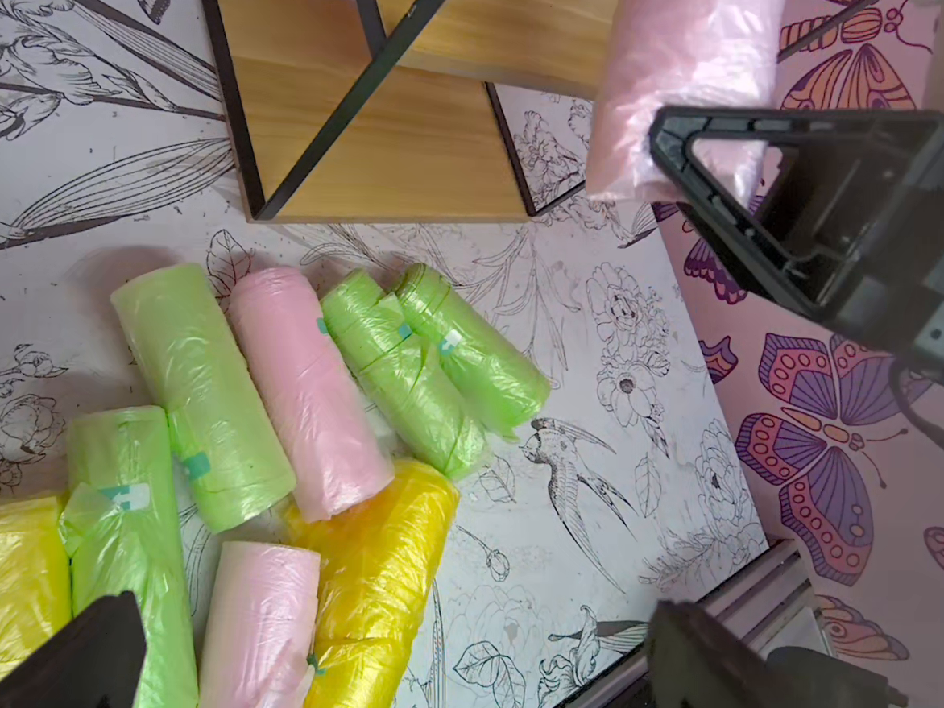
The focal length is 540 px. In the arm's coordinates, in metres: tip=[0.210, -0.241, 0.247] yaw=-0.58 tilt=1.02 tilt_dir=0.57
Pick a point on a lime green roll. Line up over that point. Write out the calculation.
Lime green roll: pixel (121, 536)
Spot straight below the gripper: (162, 601)
Error right in the image ≈ -0.022 m
Error up in the image ≈ 0.025 m
Image right, in the arm's axes = (cos(yaw), sin(yaw)) = (cos(-0.58), sin(-0.58)) = (0.836, -0.548)
Image up, in the arm's axes = (-sin(yaw), cos(yaw)) = (0.548, 0.836)
Move = error right × image right + error up × image up = -0.022 × (0.836, -0.548) + 0.025 × (0.548, 0.836) = (-0.005, 0.033) m
Target = tip + move = (0.210, -0.241) + (-0.005, 0.033) = (0.205, -0.208) m
Length of the move = √((-0.005)² + 0.033²) = 0.033 m
Lined up before moving (within 0.02 m)? 0.033 ≥ 0.02, so no
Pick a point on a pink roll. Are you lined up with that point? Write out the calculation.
Pink roll: pixel (304, 381)
Spot straight below the gripper: (162, 601)
Error right in the image ≈ 0.059 m
Error up in the image ≈ 0.107 m
Image right, in the arm's axes = (cos(yaw), sin(yaw)) = (cos(-0.58), sin(-0.58)) = (0.836, -0.548)
Image up, in the arm's axes = (-sin(yaw), cos(yaw)) = (0.548, 0.836)
Move = error right × image right + error up × image up = 0.059 × (0.836, -0.548) + 0.107 × (0.548, 0.836) = (0.108, 0.057) m
Target = tip + move = (0.210, -0.241) + (0.108, 0.057) = (0.318, -0.184) m
Length of the move = √(0.108² + 0.057²) = 0.122 m
Lined up (within 0.02 m)? 0.122 ≥ 0.02, so no
